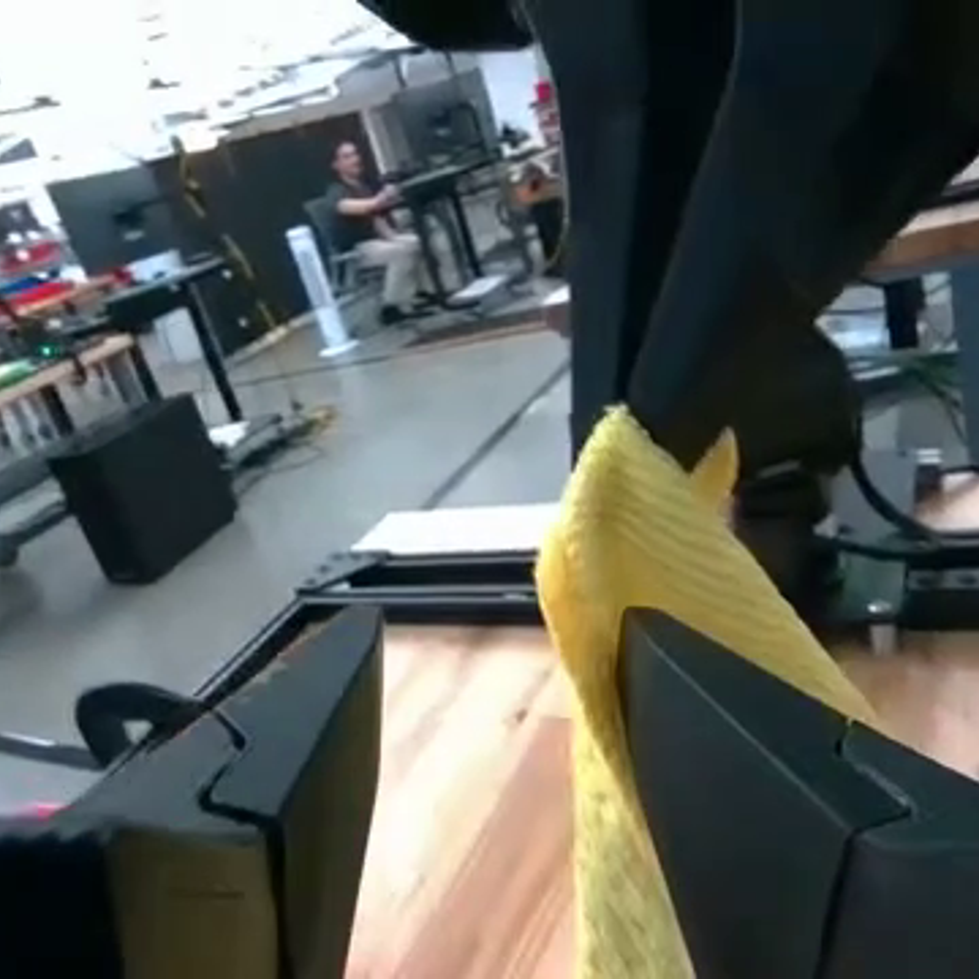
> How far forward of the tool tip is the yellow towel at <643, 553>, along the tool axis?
0.020 m.
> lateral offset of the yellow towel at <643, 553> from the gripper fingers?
Right by 0.019 m.
